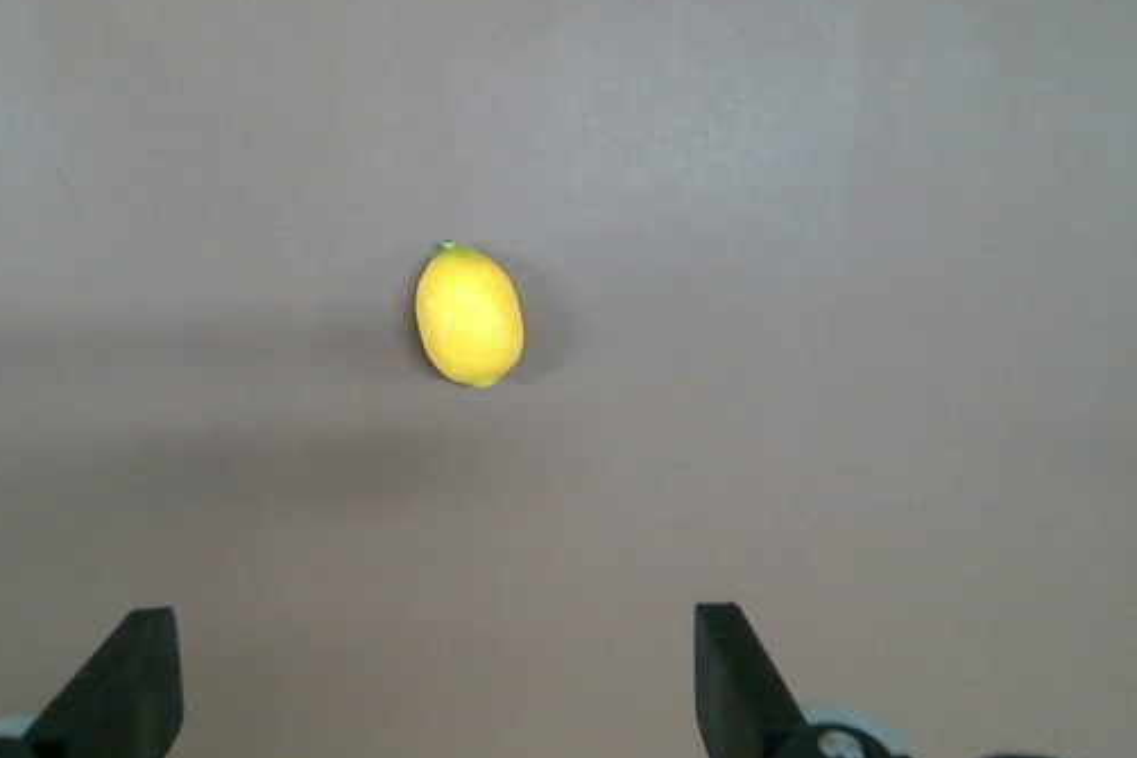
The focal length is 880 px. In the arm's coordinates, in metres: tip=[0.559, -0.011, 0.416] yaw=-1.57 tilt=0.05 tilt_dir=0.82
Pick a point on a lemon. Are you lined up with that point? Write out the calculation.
Lemon: pixel (472, 317)
Where the gripper would land: (497, 347)
Error right in the picture: about -0.014 m
Error up in the picture: about 0.019 m
Picture right, in the arm's axes = (cos(yaw), sin(yaw)) = (cos(-1.57), sin(-1.57)) = (0.001, -1.000)
Picture up, in the arm's axes = (-sin(yaw), cos(yaw)) = (1.000, 0.001)
Move = error right * picture right + error up * picture up = -0.014 * (0.001, -1.000) + 0.019 * (1.000, 0.001) = (0.019, 0.014) m
Goal = tip + move = (0.559, -0.011) + (0.019, 0.014) = (0.578, 0.003) m
Distance to move = sqrt(0.019^2 + 0.014^2) = 0.024 m
Lined up (within 0.02 m)? 0.024 >= 0.02, so no
